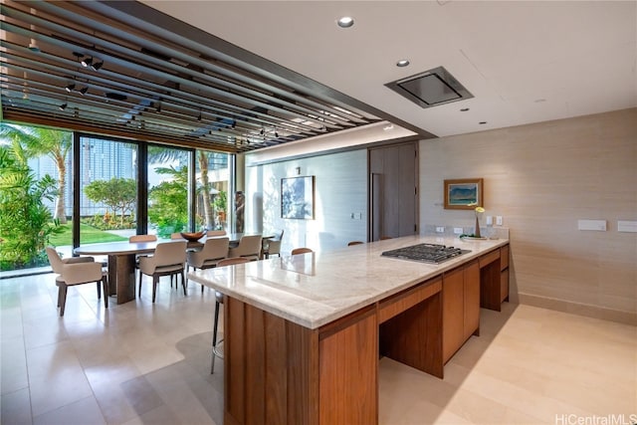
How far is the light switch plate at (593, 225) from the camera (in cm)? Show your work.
Endpoints: (577, 225), (606, 225)
Actual span: about 34.8 cm
Span in pixels = 606 - 577 = 29 px
Focal length: about 290 px
Distance from the camera = focal length * actual span / span in pixels = 290 * 34.8 / 29 = 348.0 cm
